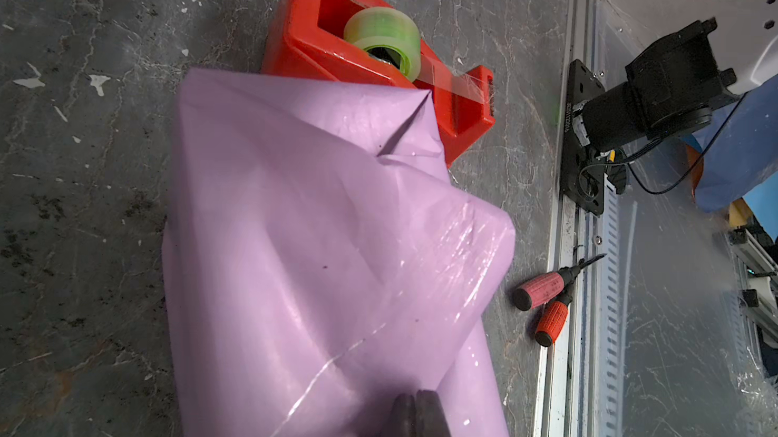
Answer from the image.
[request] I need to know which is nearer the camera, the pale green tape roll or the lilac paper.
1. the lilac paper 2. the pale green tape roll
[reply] 1
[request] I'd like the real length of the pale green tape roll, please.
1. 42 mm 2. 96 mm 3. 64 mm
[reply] 1
